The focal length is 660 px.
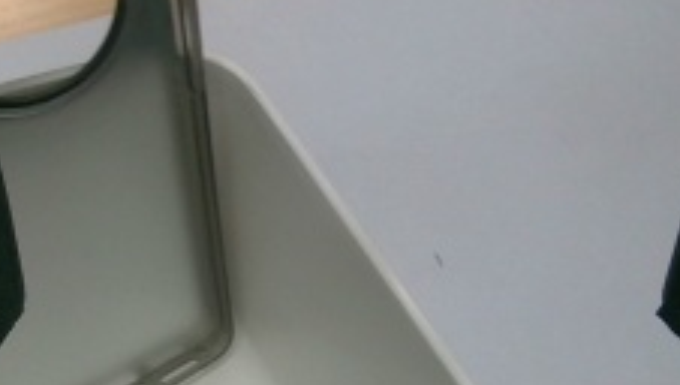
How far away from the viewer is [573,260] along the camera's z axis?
30.0 centimetres

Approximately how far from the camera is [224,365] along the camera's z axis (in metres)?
0.222

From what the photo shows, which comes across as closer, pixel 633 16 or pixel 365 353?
pixel 365 353

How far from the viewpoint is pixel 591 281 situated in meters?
0.296

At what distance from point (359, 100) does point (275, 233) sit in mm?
149

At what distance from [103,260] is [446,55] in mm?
236

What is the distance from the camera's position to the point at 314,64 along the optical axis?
0.326m

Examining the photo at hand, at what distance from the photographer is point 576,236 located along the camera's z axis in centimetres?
30.9

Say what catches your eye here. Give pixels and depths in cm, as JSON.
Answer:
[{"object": "phone case", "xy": [55, 221], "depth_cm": 16.4}]

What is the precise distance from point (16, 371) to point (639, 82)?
1.195 ft

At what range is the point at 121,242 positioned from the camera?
182mm

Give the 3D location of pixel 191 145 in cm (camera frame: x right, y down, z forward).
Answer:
(-4.2, -1.3, 18.2)

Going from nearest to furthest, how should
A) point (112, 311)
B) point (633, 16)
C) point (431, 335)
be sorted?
1. point (431, 335)
2. point (112, 311)
3. point (633, 16)

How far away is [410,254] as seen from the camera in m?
0.275

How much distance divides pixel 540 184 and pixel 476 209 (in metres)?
0.042

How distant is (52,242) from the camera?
16.7cm

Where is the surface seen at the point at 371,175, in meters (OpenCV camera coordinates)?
(0.013, -0.007, 0.294)

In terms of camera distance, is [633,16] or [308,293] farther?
[633,16]
